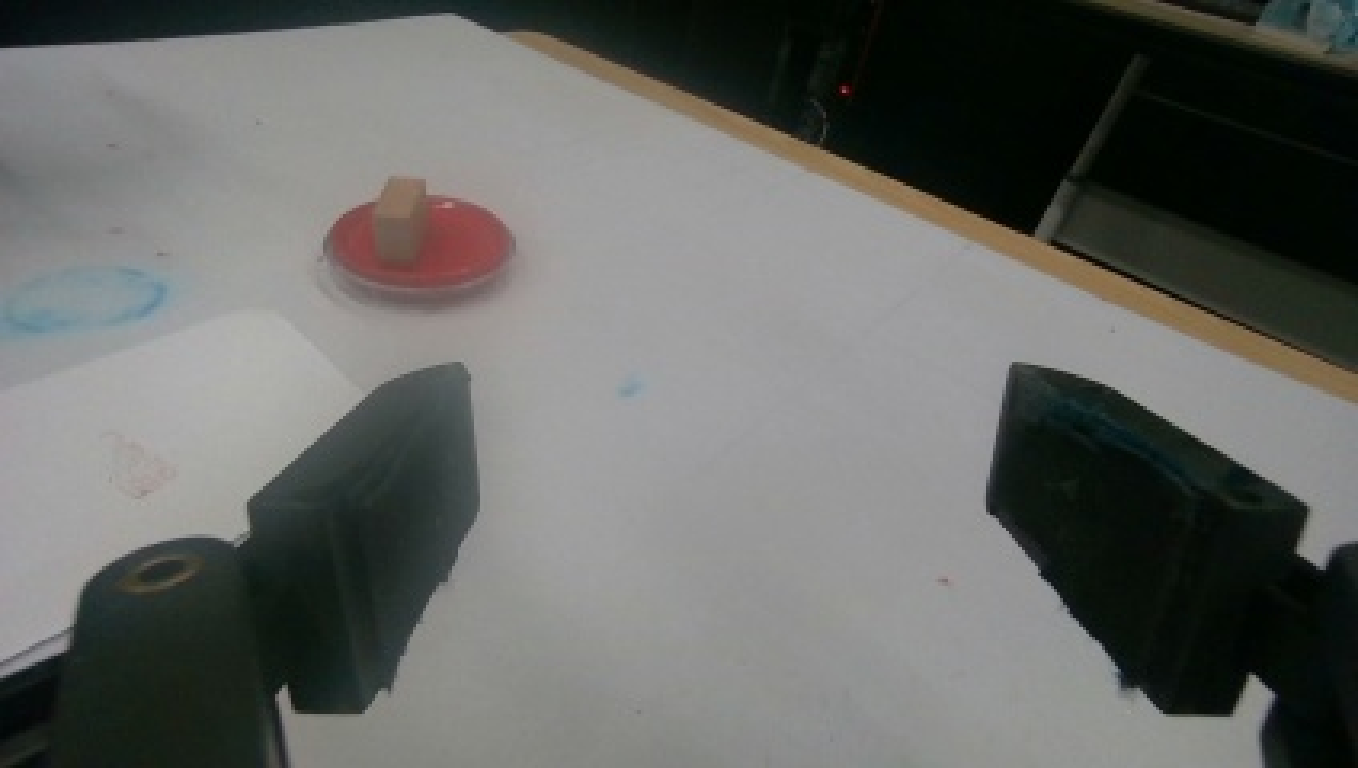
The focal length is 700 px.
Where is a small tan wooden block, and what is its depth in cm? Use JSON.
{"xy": [398, 219], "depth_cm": 27.4}
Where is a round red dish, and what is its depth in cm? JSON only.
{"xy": [466, 251], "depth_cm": 30.6}
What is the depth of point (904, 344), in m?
0.332
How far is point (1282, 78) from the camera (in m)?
0.916
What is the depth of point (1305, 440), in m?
0.326
